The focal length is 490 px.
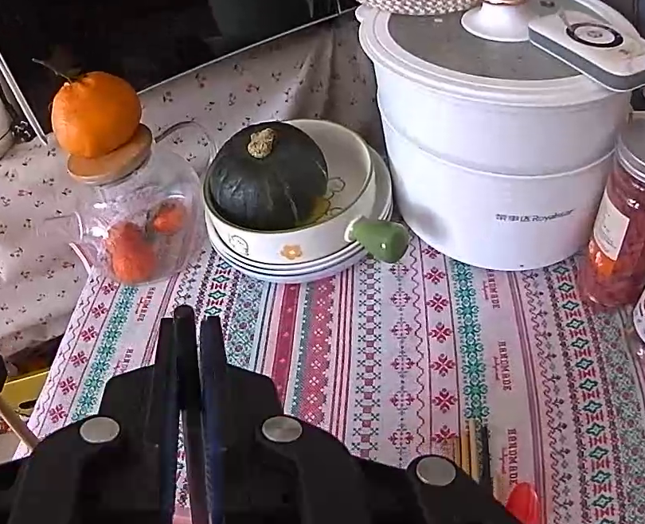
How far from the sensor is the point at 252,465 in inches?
2.97

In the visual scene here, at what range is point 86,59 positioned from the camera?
42.4 cm

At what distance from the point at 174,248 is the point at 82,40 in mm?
236

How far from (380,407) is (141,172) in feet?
0.919

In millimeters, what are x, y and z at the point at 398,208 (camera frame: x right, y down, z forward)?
(70, -47, 441)

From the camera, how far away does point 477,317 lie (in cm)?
38.2

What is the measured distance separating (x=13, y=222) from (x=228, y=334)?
34.3 centimetres

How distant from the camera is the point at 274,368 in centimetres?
37.9

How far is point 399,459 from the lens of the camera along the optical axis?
31.8cm

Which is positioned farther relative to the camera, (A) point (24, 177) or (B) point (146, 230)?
(A) point (24, 177)

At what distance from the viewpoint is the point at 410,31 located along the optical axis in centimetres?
34.5

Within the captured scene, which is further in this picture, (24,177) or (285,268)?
(24,177)

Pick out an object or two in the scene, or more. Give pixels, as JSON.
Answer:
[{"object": "dark chopstick", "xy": [199, 491]}]

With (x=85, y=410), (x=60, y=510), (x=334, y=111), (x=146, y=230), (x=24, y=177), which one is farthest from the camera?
(x=334, y=111)

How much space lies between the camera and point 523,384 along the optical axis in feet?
1.109

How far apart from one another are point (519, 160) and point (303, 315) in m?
0.210

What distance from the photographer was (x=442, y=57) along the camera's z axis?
31.3cm

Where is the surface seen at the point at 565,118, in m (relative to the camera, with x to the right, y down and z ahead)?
(0.159, -0.083, 0.274)
